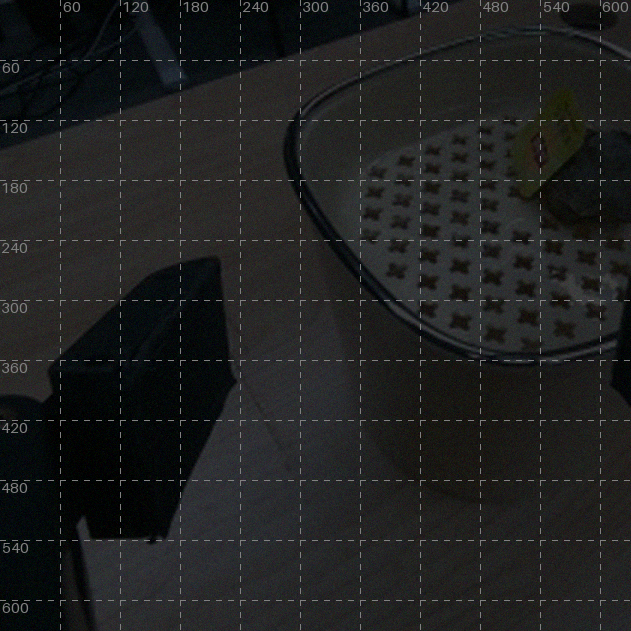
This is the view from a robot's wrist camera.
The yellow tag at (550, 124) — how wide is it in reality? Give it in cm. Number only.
2.9

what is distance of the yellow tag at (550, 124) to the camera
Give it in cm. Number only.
19.7

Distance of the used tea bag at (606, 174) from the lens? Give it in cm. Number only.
18.3

